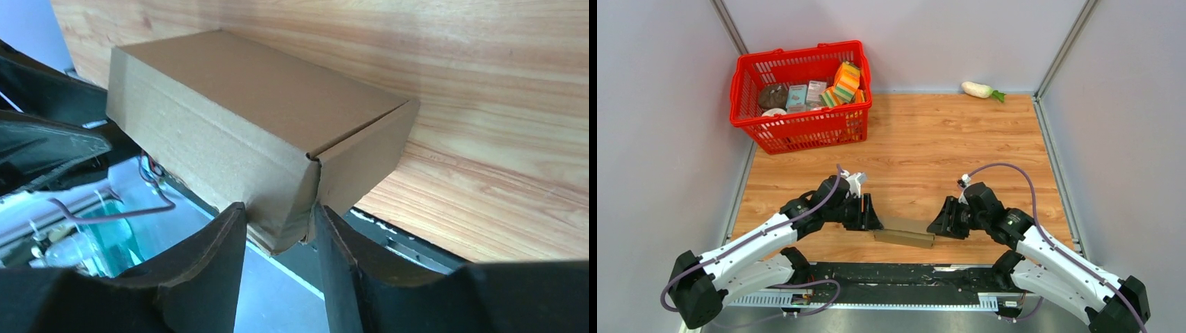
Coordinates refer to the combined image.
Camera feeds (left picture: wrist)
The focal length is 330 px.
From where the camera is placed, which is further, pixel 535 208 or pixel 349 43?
pixel 349 43

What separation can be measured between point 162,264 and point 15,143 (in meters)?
0.194

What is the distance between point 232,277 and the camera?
102 mm

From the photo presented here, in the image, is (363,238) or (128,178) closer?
(363,238)

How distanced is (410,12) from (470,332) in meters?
0.171

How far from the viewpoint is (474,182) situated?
0.184m

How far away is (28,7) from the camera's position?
564mm

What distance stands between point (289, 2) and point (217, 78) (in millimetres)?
80

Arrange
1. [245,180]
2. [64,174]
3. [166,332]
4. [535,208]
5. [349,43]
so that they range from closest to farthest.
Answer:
[166,332] → [245,180] → [535,208] → [349,43] → [64,174]

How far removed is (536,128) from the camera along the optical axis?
154 mm

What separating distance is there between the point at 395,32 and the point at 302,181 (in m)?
0.107

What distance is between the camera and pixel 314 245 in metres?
0.306

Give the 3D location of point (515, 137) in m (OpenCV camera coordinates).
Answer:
(0.108, -0.014, 0.161)

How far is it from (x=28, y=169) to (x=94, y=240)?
65.8 cm

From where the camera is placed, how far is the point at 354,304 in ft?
0.236

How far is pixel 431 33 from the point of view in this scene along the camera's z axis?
0.548ft

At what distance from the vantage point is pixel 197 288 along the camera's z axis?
0.064 meters

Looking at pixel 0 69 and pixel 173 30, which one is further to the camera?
pixel 173 30

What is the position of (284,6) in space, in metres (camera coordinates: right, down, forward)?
(-0.007, -0.108, 0.221)

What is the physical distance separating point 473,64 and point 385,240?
0.137 meters

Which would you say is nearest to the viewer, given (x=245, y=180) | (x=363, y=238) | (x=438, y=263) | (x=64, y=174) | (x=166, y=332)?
(x=166, y=332)

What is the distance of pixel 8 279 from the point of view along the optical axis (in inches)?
1.29

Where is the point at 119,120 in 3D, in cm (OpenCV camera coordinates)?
(-12.3, -3.2, 22.6)
